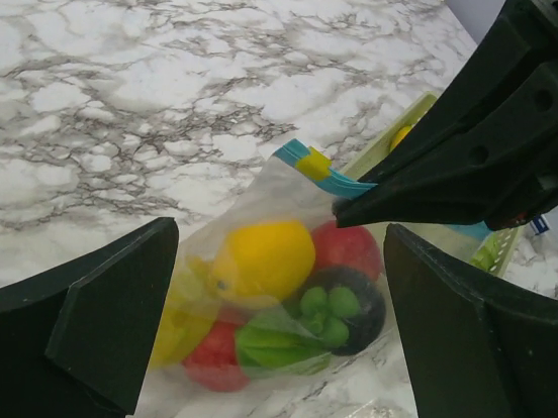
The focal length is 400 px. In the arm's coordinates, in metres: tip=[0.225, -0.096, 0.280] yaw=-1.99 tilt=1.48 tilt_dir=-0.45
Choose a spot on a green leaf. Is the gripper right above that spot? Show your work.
Green leaf: at (344, 301)
Going straight down, the gripper lands at: (199, 338)
Offset right in the image ~ 0.085 m
Offset up in the image ~ 0.017 m
Image right, in the arm's axes = (cos(yaw), sin(yaw)) = (cos(-1.99), sin(-1.99)) = (-0.407, -0.913)
Image up, in the arm's axes = (-sin(yaw), cos(yaw)) = (0.913, -0.407)
Move = offset right * image right + offset up * image up = 0.085 * (-0.407, -0.913) + 0.017 * (0.913, -0.407) = (-0.019, -0.085) m
New position = tip + move = (0.225, -0.096) + (-0.019, -0.085) = (0.206, -0.181) m
Length of the move = sqrt((-0.019)**2 + (-0.085)**2) = 0.087 m
Lined up (within 0.02 m)? 0.087 >= 0.02, so no
